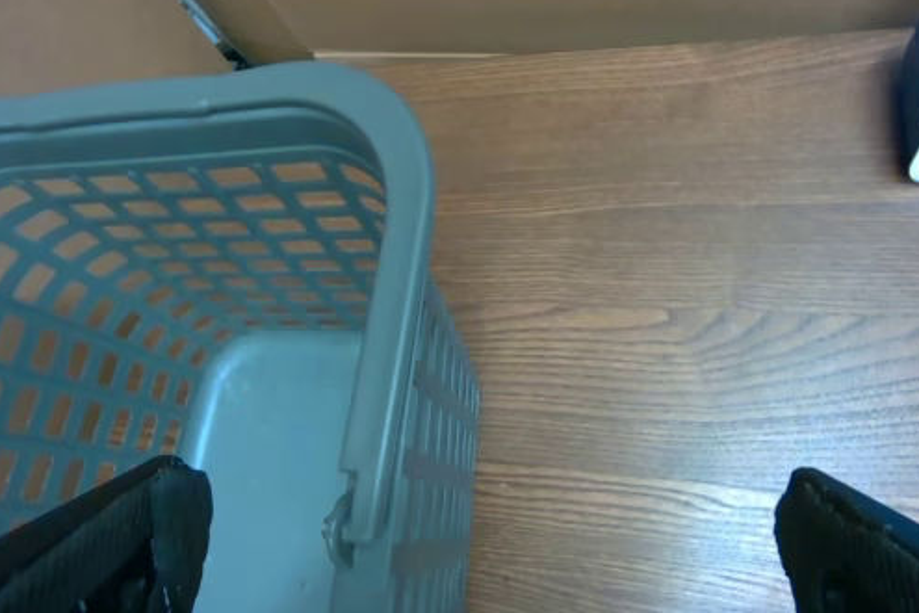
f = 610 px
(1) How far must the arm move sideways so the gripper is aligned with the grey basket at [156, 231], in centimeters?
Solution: left: 19 cm
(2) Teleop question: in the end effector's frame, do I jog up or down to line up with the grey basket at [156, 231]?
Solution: down
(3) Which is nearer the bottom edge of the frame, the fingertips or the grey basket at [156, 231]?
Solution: the fingertips
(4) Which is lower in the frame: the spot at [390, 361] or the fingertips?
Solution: the fingertips
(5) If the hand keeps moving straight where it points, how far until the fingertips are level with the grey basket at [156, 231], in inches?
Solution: 10 in
